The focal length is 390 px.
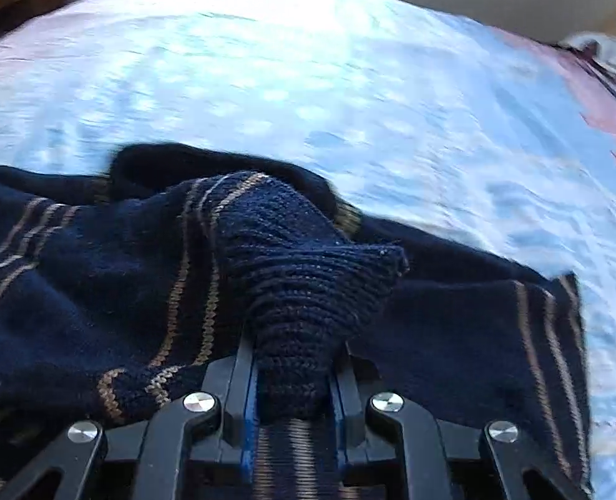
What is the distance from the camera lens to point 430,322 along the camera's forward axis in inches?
7.41

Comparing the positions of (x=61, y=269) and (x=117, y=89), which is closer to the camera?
(x=61, y=269)

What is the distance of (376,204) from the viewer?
0.277 meters

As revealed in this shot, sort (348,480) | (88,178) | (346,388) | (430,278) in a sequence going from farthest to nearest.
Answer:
(88,178) > (430,278) > (346,388) > (348,480)

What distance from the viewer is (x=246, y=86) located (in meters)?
0.400

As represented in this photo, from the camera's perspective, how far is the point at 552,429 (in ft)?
0.479

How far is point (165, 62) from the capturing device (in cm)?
44.5

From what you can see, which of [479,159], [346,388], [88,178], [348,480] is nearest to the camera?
[348,480]

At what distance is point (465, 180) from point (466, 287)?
0.483 feet

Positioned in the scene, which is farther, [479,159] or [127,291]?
[479,159]

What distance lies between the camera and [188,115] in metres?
0.347

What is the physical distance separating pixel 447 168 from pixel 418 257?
145 millimetres

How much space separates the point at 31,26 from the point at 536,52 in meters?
1.278

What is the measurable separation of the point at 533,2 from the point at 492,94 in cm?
169.2

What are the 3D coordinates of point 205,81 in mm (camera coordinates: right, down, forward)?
(-118, -193, 403)

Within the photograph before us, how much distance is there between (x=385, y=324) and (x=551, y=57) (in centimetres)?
97.9

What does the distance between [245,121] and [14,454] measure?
0.321 metres

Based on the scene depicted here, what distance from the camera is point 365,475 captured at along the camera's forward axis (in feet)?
0.217

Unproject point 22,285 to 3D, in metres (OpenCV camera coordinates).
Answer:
(-0.139, 0.019, 0.151)

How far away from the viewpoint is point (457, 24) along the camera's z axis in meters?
0.848

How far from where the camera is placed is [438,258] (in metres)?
0.215

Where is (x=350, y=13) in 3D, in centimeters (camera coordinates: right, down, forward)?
(10.2, -52.8, 74.3)

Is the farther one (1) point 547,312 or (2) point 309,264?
(1) point 547,312
